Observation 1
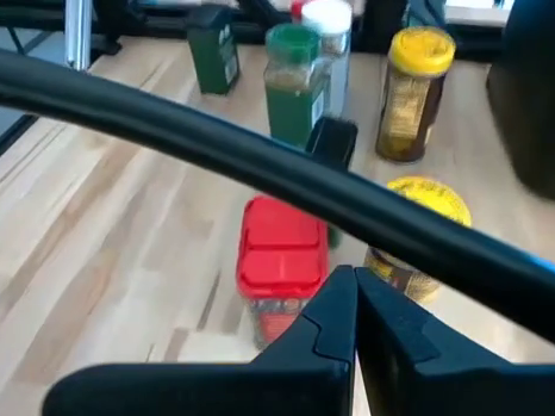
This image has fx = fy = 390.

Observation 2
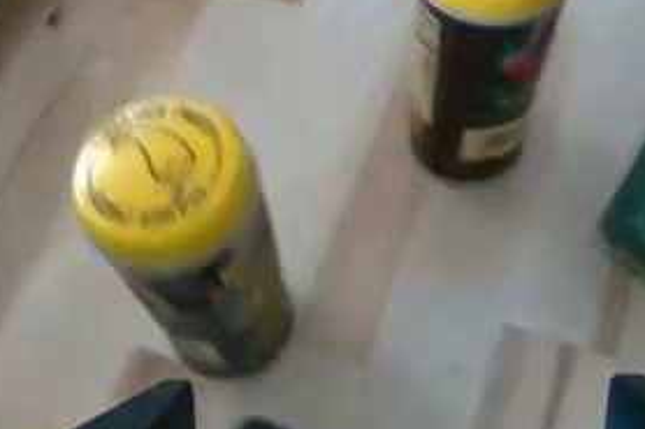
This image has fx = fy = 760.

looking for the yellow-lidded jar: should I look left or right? left
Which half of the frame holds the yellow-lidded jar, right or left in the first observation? right
